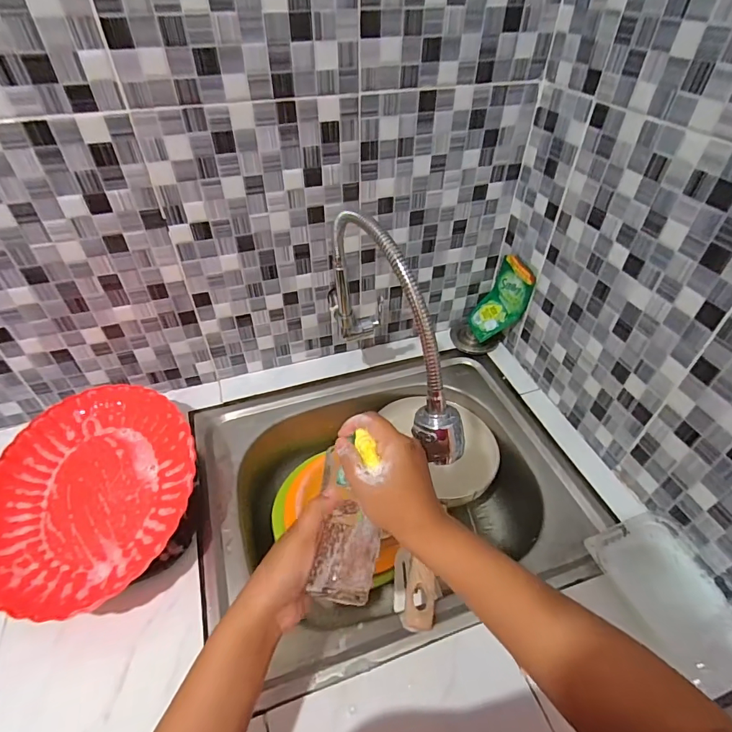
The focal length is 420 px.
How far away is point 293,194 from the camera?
21.40 inches

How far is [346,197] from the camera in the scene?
0.57 m

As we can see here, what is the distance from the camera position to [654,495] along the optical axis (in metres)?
0.52

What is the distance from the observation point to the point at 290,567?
34.5 cm

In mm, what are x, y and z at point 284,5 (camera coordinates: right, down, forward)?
(-81, -357, 420)

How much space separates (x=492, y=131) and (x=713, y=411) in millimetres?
429

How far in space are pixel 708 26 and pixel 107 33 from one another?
53.3 cm

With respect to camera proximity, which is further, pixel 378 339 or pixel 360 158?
pixel 378 339

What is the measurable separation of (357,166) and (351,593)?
0.49 meters

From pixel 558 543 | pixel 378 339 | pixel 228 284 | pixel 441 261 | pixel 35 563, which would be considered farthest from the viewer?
pixel 378 339

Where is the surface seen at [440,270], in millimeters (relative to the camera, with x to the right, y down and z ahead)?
(124, -160, 706)

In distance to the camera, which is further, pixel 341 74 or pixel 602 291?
pixel 602 291

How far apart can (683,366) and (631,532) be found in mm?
208

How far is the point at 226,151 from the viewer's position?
48.7 centimetres

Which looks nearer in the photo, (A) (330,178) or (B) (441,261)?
(A) (330,178)

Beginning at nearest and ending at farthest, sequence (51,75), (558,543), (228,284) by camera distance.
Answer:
(51,75), (558,543), (228,284)

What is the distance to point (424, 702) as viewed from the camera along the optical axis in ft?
1.34

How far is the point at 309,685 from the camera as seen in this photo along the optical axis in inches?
16.47

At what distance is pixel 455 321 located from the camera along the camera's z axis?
0.80m

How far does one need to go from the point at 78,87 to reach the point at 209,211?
162 mm

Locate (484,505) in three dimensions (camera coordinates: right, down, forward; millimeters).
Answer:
(194, 229, 695)

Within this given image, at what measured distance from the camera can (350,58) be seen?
1.526 feet

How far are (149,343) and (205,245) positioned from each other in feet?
0.59
